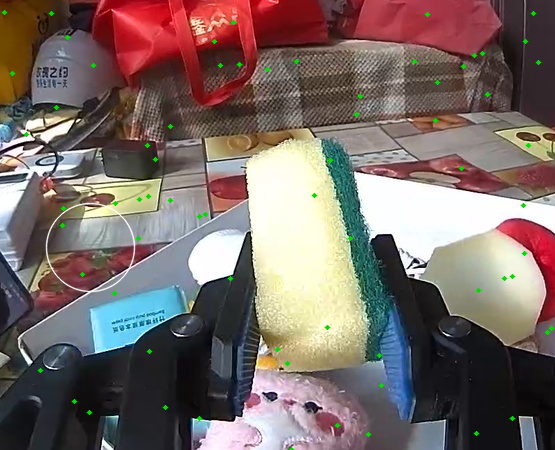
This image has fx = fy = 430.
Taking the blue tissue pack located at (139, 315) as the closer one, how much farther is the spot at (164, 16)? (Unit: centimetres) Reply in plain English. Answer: The depth gap between the blue tissue pack located at (139, 315) and the farther spot at (164, 16) is 44.0 centimetres.
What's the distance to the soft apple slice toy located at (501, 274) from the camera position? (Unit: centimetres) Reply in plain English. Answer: The z-distance from the camera to the soft apple slice toy located at (501, 274) is 19.2 centimetres.
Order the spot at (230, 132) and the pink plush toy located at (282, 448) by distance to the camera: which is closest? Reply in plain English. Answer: Looking at the spot at (230, 132) and the pink plush toy located at (282, 448), the camera sits closer to the pink plush toy located at (282, 448).
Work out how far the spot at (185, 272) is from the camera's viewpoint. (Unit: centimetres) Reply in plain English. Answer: As far as I can tell, the spot at (185, 272) is 29.2 centimetres from the camera.
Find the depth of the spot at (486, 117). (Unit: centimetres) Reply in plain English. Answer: Seen from the camera, the spot at (486, 117) lies at a depth of 63.7 centimetres.
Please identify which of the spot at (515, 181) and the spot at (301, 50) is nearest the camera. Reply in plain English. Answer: Between the spot at (515, 181) and the spot at (301, 50), the one closer to the camera is the spot at (515, 181).
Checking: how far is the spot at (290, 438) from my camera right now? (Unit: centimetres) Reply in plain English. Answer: The camera sees the spot at (290, 438) at a depth of 14.2 centimetres.
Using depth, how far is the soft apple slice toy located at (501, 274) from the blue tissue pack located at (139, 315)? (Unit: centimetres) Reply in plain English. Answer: The Euclidean distance from the soft apple slice toy located at (501, 274) to the blue tissue pack located at (139, 315) measures 17.6 centimetres.
